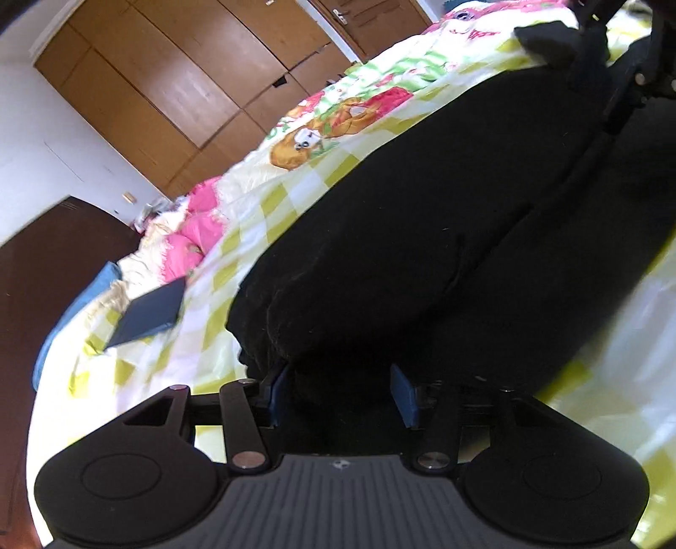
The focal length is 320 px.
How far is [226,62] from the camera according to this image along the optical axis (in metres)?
1.61

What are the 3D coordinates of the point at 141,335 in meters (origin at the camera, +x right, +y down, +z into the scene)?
(-0.335, 0.072, 0.450)

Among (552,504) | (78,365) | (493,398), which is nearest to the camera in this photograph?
(552,504)

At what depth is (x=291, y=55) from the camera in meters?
1.70

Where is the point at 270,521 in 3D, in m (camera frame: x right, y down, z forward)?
(-0.012, 0.038, 0.041)

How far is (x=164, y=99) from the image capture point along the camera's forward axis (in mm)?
1625

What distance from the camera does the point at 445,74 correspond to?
0.48 meters

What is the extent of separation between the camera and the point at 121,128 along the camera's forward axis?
1623 millimetres

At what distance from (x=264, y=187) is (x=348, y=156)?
221mm

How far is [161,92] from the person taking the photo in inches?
62.66

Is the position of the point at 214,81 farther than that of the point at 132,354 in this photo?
Yes

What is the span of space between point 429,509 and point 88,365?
550 millimetres

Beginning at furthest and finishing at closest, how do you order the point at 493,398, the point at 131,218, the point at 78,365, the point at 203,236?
the point at 131,218 → the point at 203,236 → the point at 78,365 → the point at 493,398

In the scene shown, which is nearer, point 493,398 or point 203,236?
point 493,398

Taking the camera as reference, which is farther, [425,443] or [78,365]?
[78,365]

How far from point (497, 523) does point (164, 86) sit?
2471 mm

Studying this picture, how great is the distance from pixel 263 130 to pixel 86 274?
162.1 centimetres

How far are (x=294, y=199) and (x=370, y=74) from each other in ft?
2.23

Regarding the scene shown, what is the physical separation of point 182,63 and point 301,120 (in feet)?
5.03

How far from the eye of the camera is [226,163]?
201.0 cm

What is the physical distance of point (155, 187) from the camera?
192.5 cm

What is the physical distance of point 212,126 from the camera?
1.84m

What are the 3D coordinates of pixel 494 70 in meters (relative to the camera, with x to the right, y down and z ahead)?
(0.239, -0.346, 0.352)
